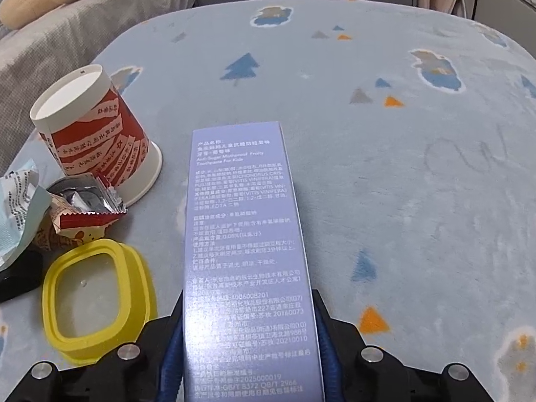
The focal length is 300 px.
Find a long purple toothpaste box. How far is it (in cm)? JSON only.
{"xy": [254, 386], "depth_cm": 8.1}
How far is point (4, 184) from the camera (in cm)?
13.9
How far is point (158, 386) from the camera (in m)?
0.067
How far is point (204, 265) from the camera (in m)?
0.104
